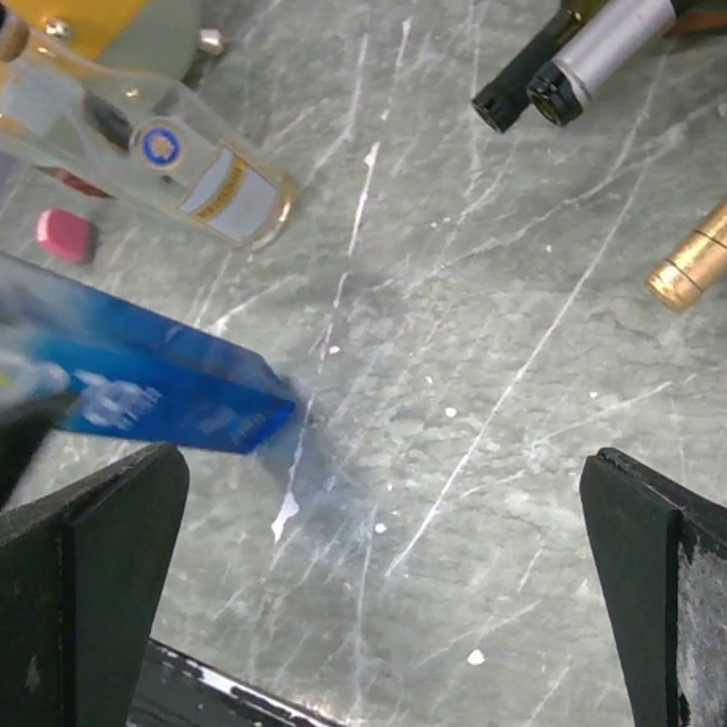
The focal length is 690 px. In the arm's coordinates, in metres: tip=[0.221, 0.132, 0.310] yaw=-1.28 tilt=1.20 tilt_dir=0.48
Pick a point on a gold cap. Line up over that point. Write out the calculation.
Gold cap: at (703, 256)
Going straight down, the gripper lands at: (619, 538)
Offset right in the picture ≈ 0.067 m
Offset up in the picture ≈ 0.139 m
Picture right, in the arm's axes = (cos(yaw), sin(yaw)) = (cos(-1.28), sin(-1.28)) = (0.287, -0.958)
Picture up, in the arm's axes = (-sin(yaw), cos(yaw)) = (0.958, 0.287)
Move = offset right × picture right + offset up × picture up = 0.067 × (0.287, -0.958) + 0.139 × (0.958, 0.287) = (0.152, -0.024) m
Target = tip + move = (0.221, 0.132) + (0.152, -0.024) = (0.373, 0.108) m
Length of the move = √(0.152² + (-0.024)²) = 0.154 m
Already lined up (within 0.02 m)? 0.154 ≥ 0.02, so no
